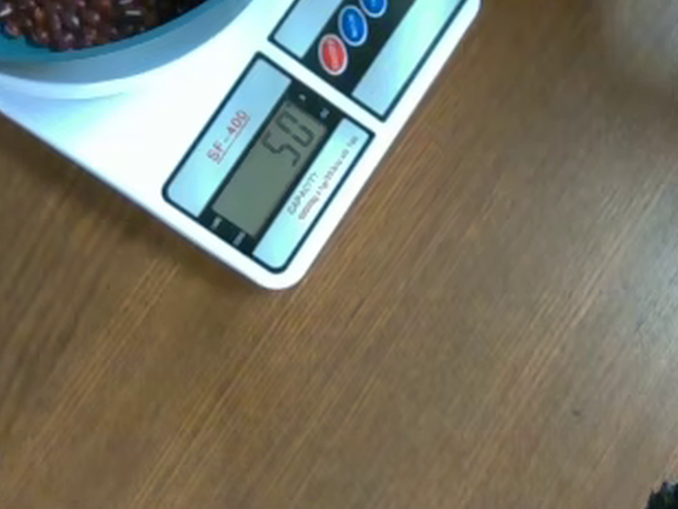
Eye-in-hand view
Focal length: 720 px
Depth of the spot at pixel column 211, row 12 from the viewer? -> 7.8in.
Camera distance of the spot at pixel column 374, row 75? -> Roughly 11.2in from the viewpoint.
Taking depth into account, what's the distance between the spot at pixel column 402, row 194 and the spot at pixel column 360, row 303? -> Looks like 1.9in.
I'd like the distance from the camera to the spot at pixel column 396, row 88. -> Approximately 11.2in.
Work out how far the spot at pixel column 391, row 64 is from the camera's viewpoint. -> That's 11.3in.
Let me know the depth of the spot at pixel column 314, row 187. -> 10.9in.
